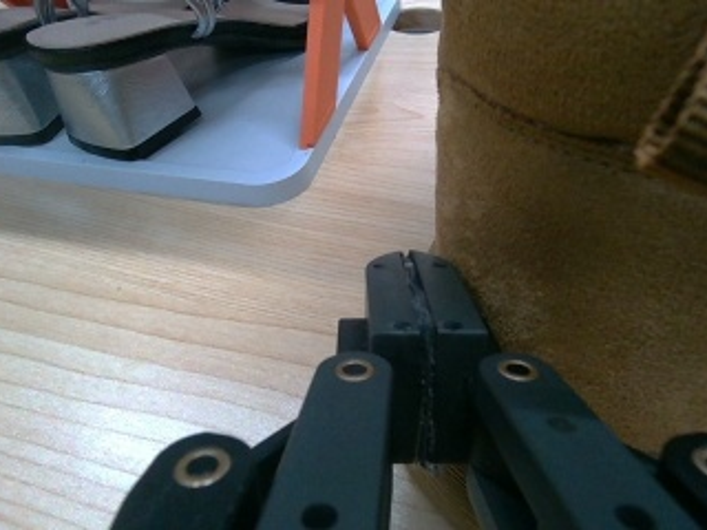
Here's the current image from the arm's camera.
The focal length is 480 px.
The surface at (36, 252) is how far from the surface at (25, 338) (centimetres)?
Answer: about 4.8 centimetres
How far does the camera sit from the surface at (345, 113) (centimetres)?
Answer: about 26.4 centimetres
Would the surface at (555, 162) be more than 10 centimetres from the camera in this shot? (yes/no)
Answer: no
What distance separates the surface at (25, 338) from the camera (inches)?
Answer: about 7.0 inches
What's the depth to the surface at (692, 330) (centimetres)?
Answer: about 8.6 centimetres
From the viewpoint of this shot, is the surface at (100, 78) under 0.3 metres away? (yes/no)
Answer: yes
